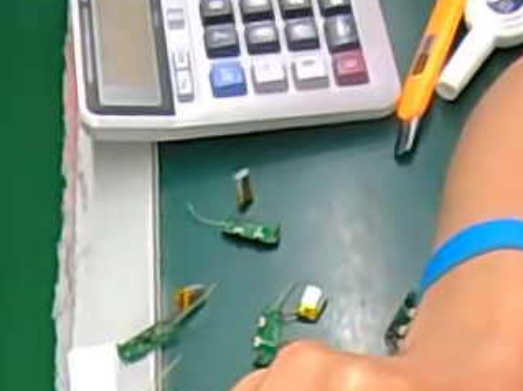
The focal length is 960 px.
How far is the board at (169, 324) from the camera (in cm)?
44.1
